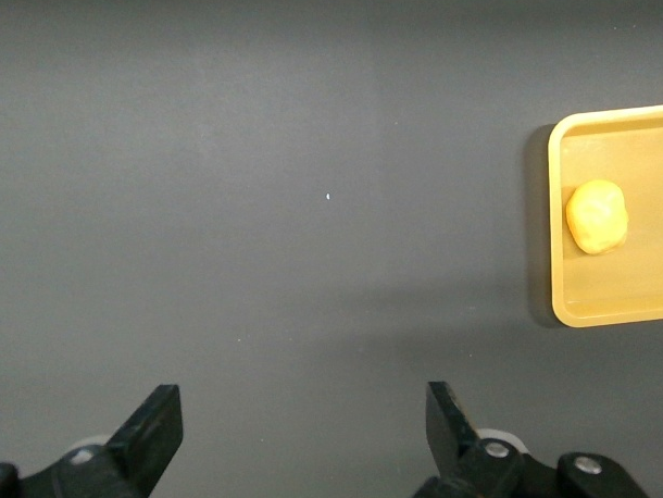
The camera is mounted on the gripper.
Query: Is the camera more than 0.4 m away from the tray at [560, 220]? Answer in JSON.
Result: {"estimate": true}
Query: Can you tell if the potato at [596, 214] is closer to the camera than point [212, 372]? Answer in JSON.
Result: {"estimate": true}
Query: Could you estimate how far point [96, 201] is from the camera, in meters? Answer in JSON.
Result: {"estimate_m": 0.526}
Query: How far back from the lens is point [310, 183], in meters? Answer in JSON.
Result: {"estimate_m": 0.528}
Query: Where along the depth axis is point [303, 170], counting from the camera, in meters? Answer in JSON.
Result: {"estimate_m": 0.526}
